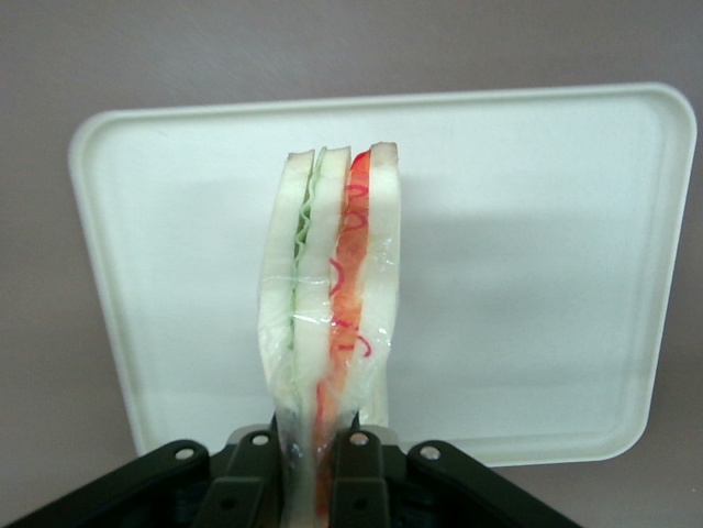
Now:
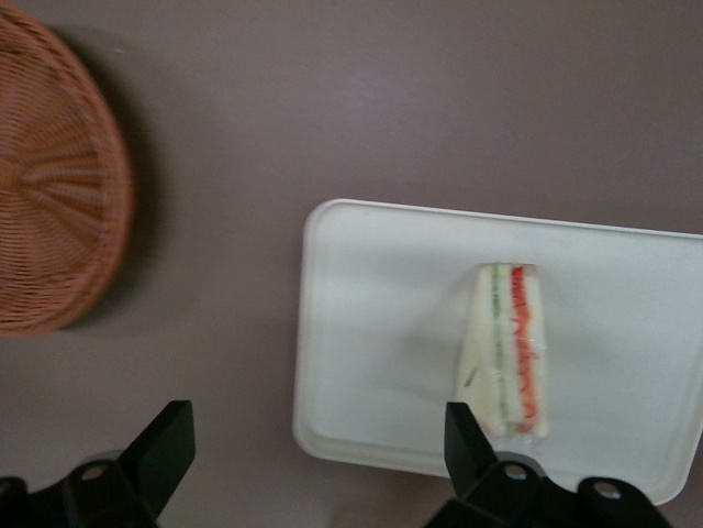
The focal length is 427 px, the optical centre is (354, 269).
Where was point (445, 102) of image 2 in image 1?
out of view
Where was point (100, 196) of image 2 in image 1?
out of view
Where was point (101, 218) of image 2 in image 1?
out of view
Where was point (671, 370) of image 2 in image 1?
[611, 282]
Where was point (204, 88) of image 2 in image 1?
out of view
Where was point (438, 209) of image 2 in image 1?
[260, 107]
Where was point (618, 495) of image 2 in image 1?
on the gripper
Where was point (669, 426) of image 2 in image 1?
[618, 355]
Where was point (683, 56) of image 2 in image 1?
out of view
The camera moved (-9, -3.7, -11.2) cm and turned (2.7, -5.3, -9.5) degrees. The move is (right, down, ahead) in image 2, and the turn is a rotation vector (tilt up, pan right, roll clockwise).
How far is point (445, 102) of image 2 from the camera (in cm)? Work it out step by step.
Same point in image 1: out of view, so can't triangulate
Depth by eye ≈ 35.5 cm
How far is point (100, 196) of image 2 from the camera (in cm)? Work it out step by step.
Same point in image 1: out of view, so can't triangulate
Depth by eye ≈ 39.1 cm
